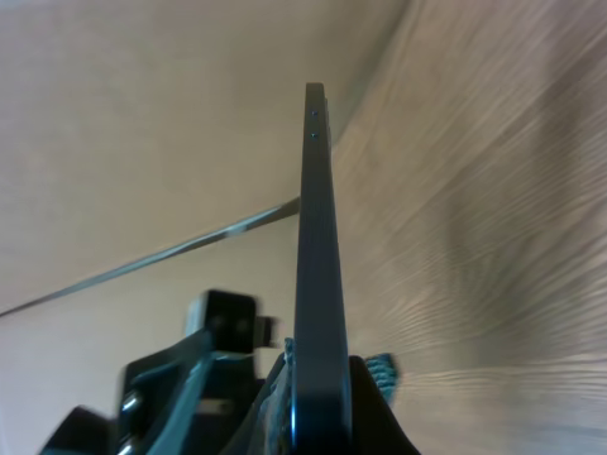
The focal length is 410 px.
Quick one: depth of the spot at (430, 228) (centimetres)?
48.8 cm
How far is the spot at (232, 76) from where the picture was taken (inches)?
16.4 in
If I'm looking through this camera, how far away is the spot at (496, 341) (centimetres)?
45.4 cm
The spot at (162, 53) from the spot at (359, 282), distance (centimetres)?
49.2 cm
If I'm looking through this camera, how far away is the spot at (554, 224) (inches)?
13.2 in
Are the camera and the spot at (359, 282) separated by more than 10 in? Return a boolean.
true
